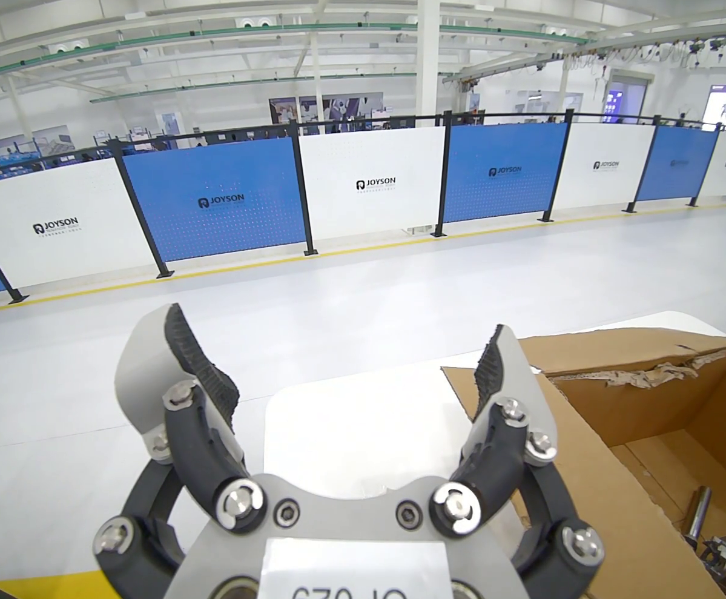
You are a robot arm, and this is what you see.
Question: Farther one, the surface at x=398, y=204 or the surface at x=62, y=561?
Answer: surface at x=398, y=204

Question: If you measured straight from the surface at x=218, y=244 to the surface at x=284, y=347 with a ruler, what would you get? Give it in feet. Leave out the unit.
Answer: 5.1

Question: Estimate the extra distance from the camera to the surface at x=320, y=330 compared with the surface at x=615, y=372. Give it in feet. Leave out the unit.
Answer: 4.7

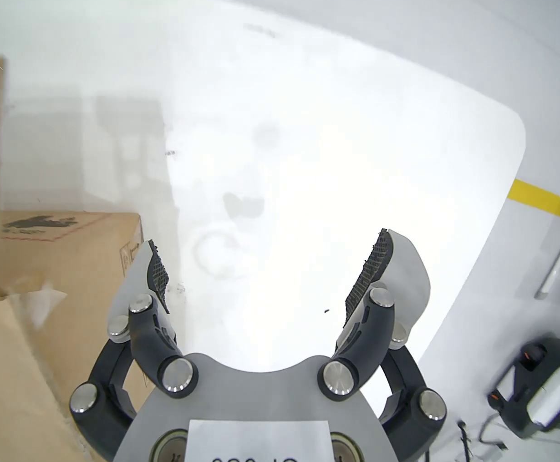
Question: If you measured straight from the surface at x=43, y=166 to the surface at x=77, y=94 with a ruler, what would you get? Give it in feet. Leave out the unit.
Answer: 0.3

